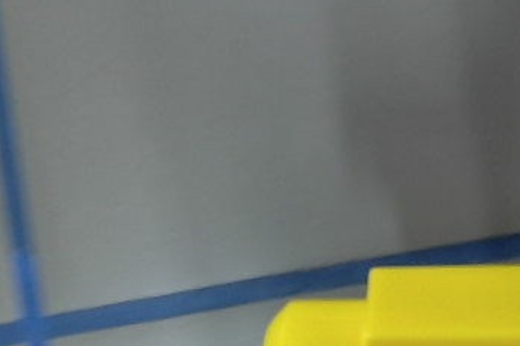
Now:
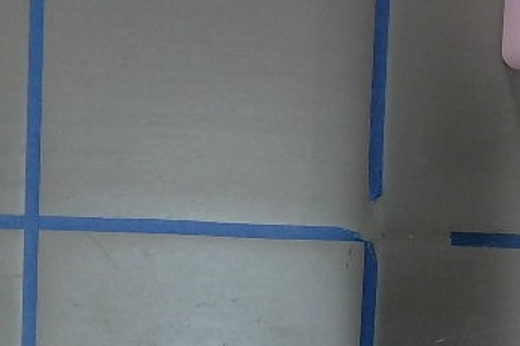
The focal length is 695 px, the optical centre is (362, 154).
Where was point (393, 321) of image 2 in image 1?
out of view
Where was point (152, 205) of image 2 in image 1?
out of view
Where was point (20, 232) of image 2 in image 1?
out of view
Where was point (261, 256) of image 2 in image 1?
out of view
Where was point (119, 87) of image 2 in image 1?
out of view
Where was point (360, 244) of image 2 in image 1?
out of view
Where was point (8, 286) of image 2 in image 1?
out of view
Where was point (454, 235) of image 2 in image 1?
out of view
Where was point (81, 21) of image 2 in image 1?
out of view
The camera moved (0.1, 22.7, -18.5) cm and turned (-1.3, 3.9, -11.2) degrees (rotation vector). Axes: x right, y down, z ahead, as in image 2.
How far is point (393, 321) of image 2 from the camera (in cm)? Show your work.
In image 1: out of view, so can't triangulate
Estimated depth ≈ 49.9 cm
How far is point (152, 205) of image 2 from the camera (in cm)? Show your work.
In image 1: out of view, so can't triangulate
Estimated depth ≈ 49.2 cm
